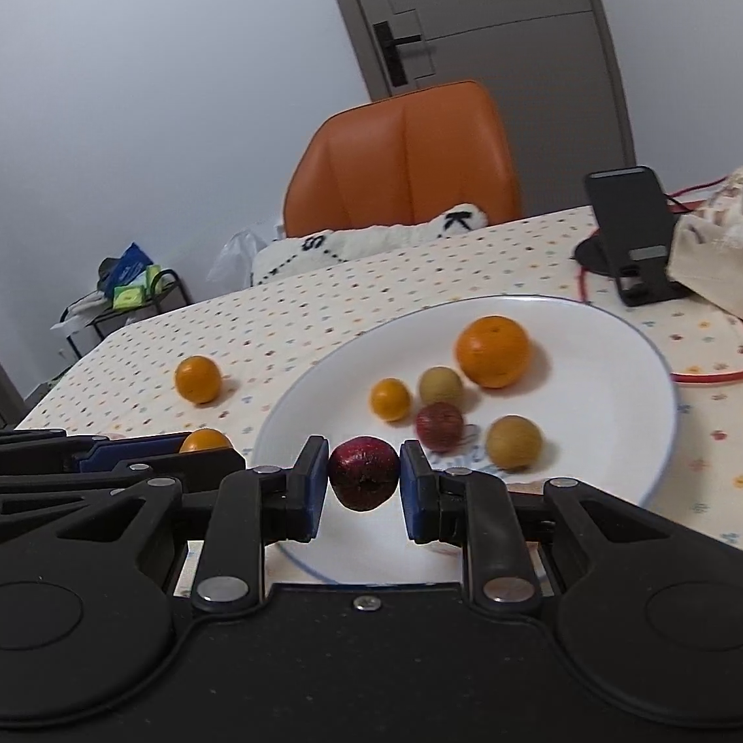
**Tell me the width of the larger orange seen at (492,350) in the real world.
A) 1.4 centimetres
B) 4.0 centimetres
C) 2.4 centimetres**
B

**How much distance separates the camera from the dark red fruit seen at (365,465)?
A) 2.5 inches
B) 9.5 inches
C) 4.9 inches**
C

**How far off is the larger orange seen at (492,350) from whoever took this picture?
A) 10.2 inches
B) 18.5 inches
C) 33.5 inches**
A

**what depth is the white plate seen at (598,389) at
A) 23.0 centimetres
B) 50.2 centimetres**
A

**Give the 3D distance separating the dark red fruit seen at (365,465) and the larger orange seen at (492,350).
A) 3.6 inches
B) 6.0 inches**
B

